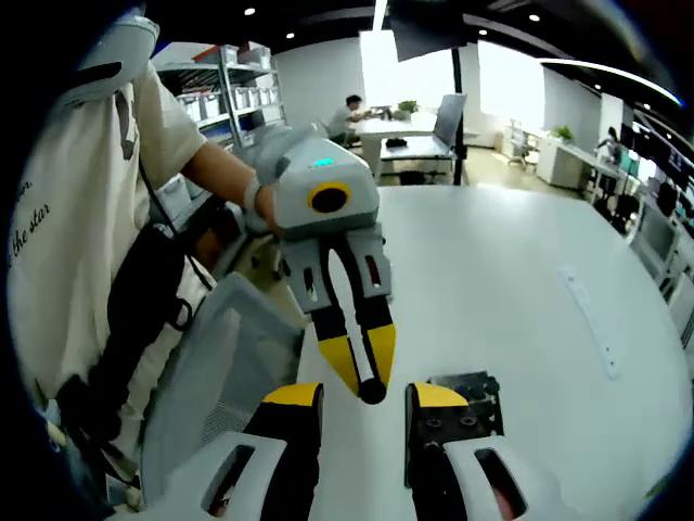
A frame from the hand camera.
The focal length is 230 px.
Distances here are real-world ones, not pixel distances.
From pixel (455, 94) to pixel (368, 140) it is 166.9 cm.
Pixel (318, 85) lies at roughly 305.2 cm from the camera.
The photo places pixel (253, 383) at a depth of 29.3 cm.
